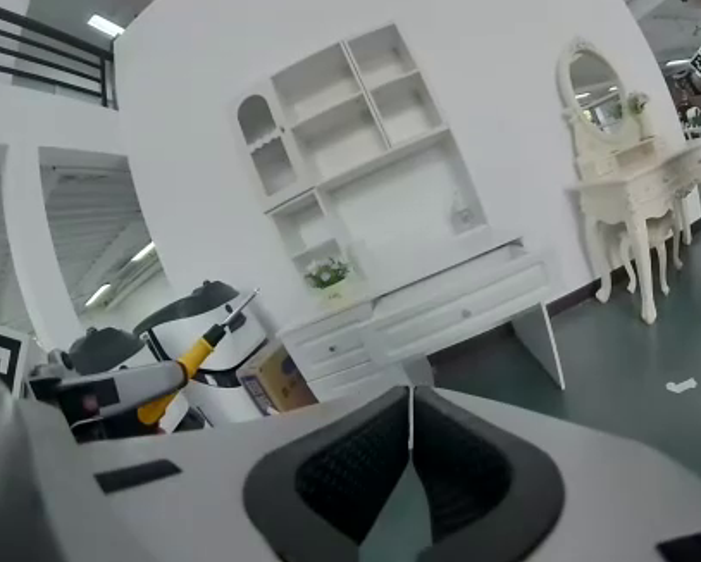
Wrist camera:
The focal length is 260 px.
Operator: Find the distance between the surface at (367, 52) and the camera. Report lengths in mm.
Robot: 1122
Operator: Is distance camera to the surface at (407, 278) smaller than 390 mm? Reply YES or NO.
Robot: NO
Operator: Depth to the surface at (285, 195), please. Report lengths in mm.
Robot: 1244
